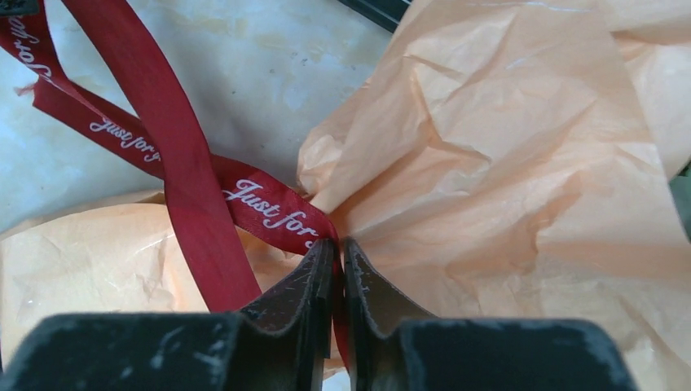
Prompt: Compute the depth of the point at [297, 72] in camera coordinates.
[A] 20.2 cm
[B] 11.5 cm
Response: A

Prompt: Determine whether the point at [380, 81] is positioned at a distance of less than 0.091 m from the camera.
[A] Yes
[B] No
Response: B

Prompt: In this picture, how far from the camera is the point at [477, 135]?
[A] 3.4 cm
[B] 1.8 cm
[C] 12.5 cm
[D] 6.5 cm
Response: C

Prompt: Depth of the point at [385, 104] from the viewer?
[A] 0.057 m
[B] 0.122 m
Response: B

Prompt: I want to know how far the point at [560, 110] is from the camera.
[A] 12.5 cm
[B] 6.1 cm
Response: A

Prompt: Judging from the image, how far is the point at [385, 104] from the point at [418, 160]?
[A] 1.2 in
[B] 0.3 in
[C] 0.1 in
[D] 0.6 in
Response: A

